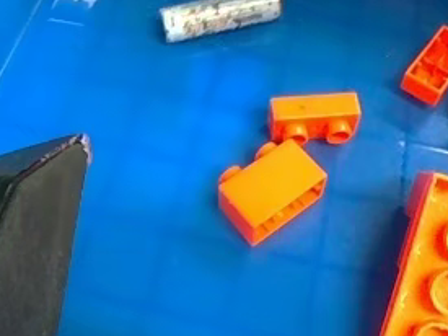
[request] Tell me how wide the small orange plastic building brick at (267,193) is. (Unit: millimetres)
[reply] About 22 mm
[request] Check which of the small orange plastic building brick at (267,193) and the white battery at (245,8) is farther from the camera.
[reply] The white battery
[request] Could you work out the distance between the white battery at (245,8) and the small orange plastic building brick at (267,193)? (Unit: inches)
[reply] About 3.1 in
